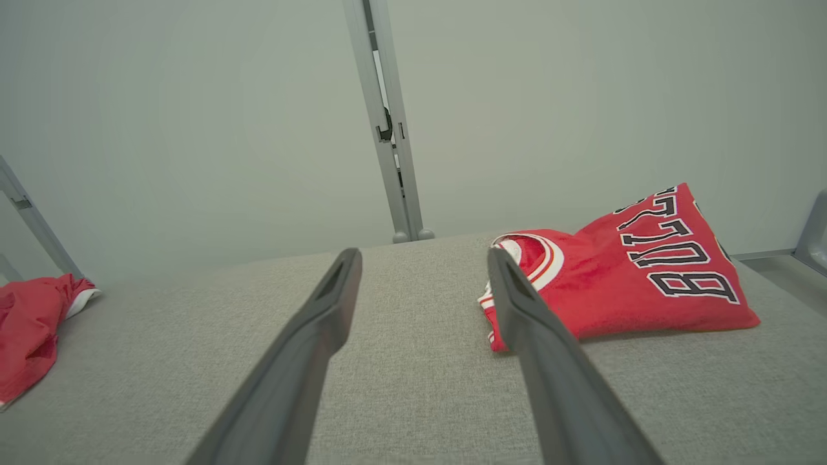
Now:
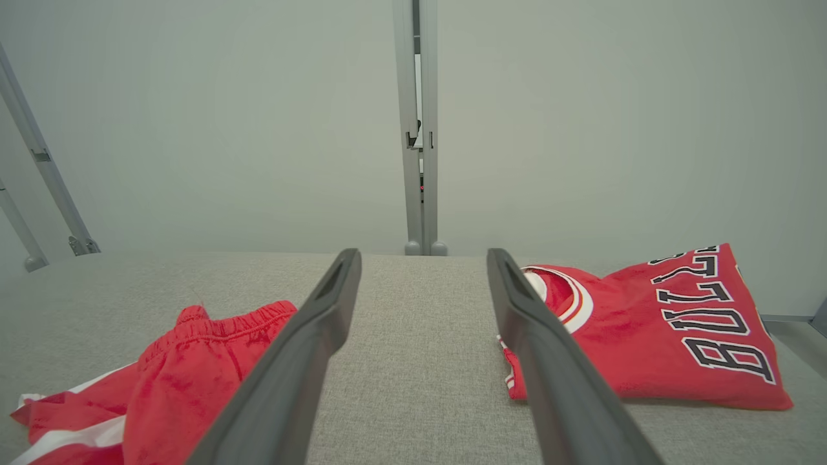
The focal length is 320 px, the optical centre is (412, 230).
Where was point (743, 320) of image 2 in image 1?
[703, 250]
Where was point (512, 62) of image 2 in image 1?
[467, 43]
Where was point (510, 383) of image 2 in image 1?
[491, 339]
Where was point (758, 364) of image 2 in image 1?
[721, 287]
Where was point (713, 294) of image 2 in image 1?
[674, 231]
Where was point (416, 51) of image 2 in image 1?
[373, 48]
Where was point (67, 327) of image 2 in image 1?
[72, 356]
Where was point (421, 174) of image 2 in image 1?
[398, 169]
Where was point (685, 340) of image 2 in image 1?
[650, 275]
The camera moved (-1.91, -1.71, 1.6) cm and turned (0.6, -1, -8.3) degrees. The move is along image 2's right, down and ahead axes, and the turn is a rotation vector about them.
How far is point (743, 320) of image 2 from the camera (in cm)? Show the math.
Same point in image 1: (703, 250)
Lens distortion: too large to triangulate
Estimated depth: about 24.9 cm
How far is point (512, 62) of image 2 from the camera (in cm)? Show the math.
Same point in image 1: (467, 43)
Lens distortion: small
Without the rotation = (467, 43) rotated by (-0.6, 1, 8.3) degrees = (499, 57)
Parallax in x = 499 - 512 = -13 px
Pixels from centre = 499 - 412 = 87 px
Depth = (focal length * move right - pixels from centre * move ahead) / parallax = (320 * (-1.91) - 87 * 1.6) / (-13) = (-611.2 - 139.2) / (-13) = -750.4 / (-13) = 57.7 cm
